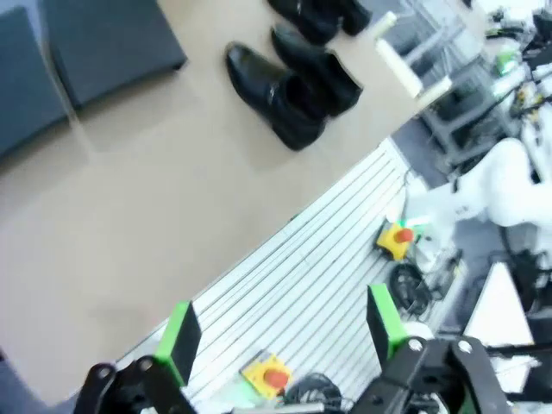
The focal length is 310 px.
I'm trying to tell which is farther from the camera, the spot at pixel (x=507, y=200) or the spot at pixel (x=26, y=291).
spot at pixel (x=507, y=200)
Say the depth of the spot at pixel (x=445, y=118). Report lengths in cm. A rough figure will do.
233
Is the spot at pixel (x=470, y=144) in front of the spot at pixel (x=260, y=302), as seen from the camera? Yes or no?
No
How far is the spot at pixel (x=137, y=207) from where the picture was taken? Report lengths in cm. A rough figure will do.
46
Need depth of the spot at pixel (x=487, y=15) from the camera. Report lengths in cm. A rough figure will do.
161
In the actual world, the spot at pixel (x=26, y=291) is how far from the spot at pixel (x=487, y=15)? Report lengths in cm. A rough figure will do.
280
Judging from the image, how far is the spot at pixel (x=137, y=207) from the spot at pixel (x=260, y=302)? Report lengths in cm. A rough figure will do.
34
